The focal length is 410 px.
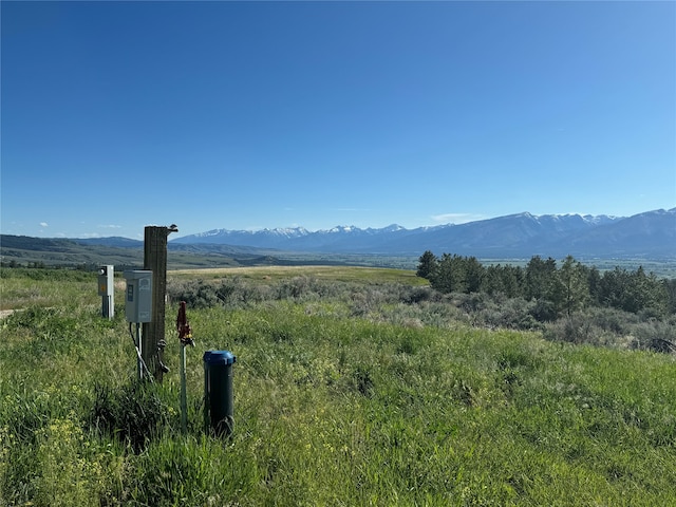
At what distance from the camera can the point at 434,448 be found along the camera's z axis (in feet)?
12.4

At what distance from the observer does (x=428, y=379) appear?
20.8 feet

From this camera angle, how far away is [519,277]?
37.3 meters

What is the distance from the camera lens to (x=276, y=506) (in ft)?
9.14

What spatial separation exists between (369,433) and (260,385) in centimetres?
187

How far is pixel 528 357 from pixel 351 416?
5.15m

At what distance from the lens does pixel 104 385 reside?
437 centimetres

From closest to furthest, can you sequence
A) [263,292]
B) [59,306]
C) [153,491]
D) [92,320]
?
[153,491]
[92,320]
[59,306]
[263,292]

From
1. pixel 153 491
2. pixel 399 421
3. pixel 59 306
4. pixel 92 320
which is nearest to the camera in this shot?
pixel 153 491

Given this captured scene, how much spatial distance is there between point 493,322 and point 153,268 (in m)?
14.8

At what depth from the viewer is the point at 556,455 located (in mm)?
4289

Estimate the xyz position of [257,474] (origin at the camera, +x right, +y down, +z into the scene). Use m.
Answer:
(-0.59, 1.62, 2.97)

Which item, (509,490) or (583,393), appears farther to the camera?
(583,393)

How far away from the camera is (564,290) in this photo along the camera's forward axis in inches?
822

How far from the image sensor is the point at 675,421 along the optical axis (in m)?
5.41

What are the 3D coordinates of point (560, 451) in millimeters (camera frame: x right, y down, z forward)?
(2447, 2179, 4469)

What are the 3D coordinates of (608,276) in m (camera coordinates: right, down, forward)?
(22.20, 1.86, 33.28)

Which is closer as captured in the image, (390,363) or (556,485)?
(556,485)

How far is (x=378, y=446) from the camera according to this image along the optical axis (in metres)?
3.80

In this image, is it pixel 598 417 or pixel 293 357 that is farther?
pixel 293 357

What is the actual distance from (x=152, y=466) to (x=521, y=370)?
6454 millimetres

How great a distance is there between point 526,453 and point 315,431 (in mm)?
2117

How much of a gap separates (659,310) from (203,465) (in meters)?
29.4
